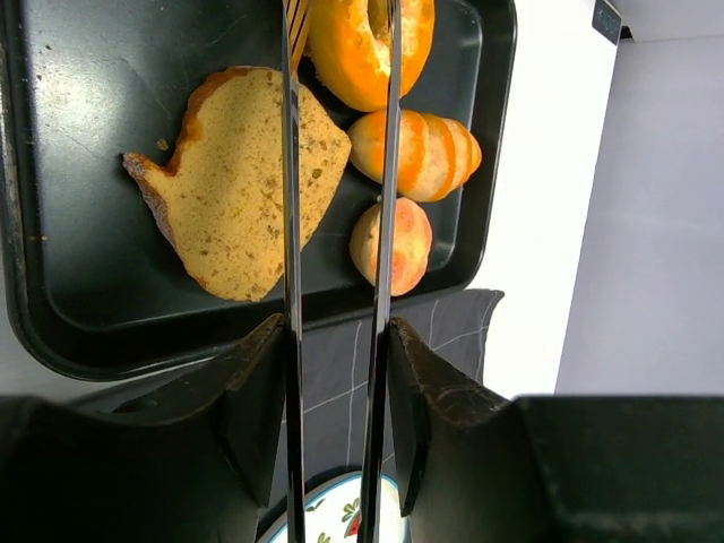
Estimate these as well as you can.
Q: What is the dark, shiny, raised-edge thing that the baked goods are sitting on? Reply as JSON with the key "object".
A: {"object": "baking tray"}
Q: I want to know how far the point at column 62, row 111 is from the camera. Answer in a sentence.
A: Along the camera's viewing axis, the point at column 62, row 111 is 171 millimeters out.
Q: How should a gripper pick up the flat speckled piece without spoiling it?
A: Grip it gently by its edges so the soft crumb doesn't get squashed or torn.
Q: I want the one farther from the camera, the point at column 516, row 259 or the bread slice @ column 243, row 187. Answer in a sentence.
A: Of the point at column 516, row 259 and the bread slice @ column 243, row 187, the one farther from the camera is the point at column 516, row 259.
Q: Which object lies further away from the lens, the point at column 162, row 31 or the spot @ column 368, row 46? Answer in a sentence.
A: Comparing how far the point at column 162, row 31 and the spot @ column 368, row 46 are from the camera, the farther is the spot @ column 368, row 46.
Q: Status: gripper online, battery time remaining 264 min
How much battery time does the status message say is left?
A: 264 min
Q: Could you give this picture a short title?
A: Reaching Over a Tray of Bread
